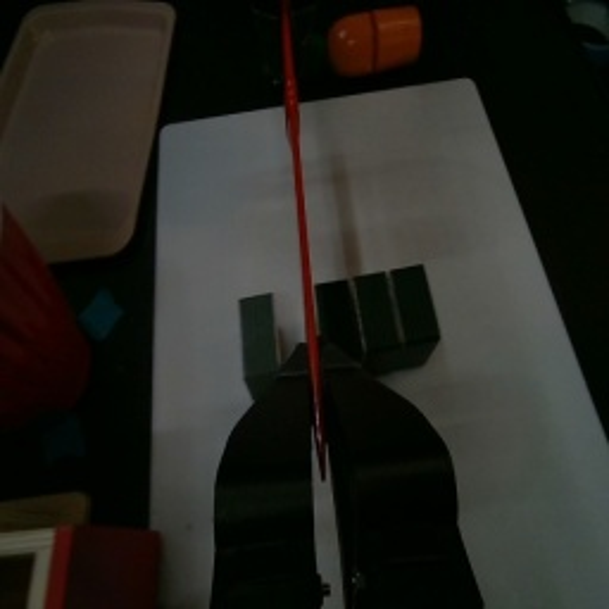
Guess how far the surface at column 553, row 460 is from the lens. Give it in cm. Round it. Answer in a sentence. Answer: The surface at column 553, row 460 sits 21 cm from the camera.
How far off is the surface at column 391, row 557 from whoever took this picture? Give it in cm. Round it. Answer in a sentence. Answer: The surface at column 391, row 557 has a depth from the camera of 7 cm.
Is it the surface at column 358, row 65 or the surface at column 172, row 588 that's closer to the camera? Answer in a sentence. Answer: Measured from the camera, the closer of the surface at column 358, row 65 and the surface at column 172, row 588 is the surface at column 172, row 588.
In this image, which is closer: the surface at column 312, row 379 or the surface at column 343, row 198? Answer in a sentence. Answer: Of the two, the surface at column 312, row 379 and the surface at column 343, row 198, the one nearest the camera is the surface at column 312, row 379.
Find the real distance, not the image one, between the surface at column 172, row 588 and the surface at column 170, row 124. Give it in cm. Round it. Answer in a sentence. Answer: The vector from the surface at column 172, row 588 to the surface at column 170, row 124 has a length of 28 cm.
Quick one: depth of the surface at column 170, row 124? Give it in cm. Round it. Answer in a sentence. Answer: Measured from the camera, the surface at column 170, row 124 is 33 cm away.
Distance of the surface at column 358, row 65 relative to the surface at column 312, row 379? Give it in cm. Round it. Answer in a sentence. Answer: The distance of the surface at column 312, row 379 from the surface at column 358, row 65 is about 27 cm.
